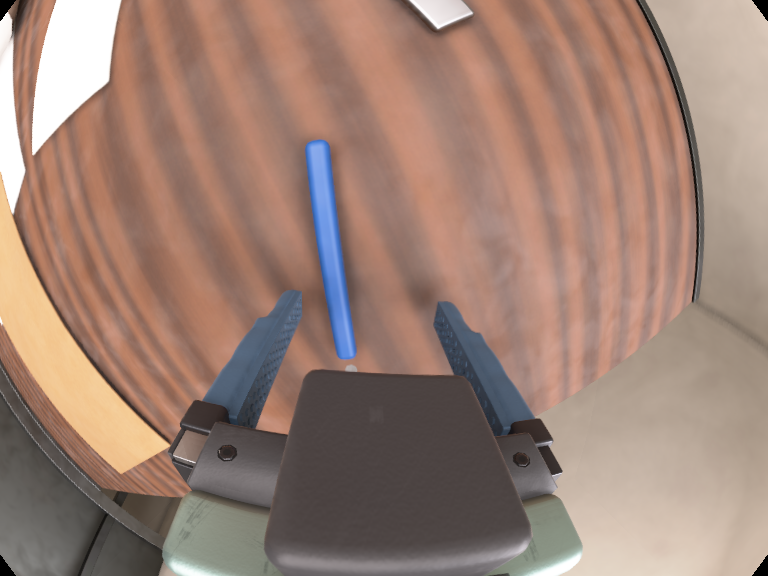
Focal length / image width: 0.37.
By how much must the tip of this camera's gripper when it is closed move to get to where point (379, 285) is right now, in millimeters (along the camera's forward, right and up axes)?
(10, 6, 14)

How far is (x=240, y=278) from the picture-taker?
17.1 centimetres

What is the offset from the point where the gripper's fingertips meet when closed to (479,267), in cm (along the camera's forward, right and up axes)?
(0.9, 7.1, 2.6)

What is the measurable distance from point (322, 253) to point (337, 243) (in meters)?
0.010

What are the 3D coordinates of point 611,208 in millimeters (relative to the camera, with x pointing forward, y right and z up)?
(165, 179, 63)

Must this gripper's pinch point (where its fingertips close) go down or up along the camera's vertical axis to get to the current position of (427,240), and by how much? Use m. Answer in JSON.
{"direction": "up", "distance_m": 0.041}

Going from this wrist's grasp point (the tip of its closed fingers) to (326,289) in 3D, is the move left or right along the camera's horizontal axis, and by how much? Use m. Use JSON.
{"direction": "left", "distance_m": 0.025}

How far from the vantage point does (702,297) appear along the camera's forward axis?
78.8 centimetres

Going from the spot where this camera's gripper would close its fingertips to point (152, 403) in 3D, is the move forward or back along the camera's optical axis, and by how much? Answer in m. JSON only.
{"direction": "forward", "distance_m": 0.044}

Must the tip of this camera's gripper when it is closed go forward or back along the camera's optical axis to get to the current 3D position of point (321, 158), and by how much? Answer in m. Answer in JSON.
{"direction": "back", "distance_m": 0.031}

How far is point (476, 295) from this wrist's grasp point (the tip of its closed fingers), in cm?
7.4

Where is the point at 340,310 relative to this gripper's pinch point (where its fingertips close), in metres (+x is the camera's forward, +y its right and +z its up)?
(0.002, -0.018, -0.001)

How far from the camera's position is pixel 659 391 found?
70.3 centimetres

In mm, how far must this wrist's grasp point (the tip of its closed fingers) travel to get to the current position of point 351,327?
20

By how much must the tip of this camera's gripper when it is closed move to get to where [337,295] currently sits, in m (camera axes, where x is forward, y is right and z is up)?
(-0.002, -0.019, 0.008)

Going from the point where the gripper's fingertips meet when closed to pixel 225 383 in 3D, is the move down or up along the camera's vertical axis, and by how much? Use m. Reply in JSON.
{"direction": "down", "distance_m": 0.019}

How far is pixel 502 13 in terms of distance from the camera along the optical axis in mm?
112

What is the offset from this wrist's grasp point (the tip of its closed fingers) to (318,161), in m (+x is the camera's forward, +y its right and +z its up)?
(-0.030, -0.026, 0.080)

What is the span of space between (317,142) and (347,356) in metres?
0.133
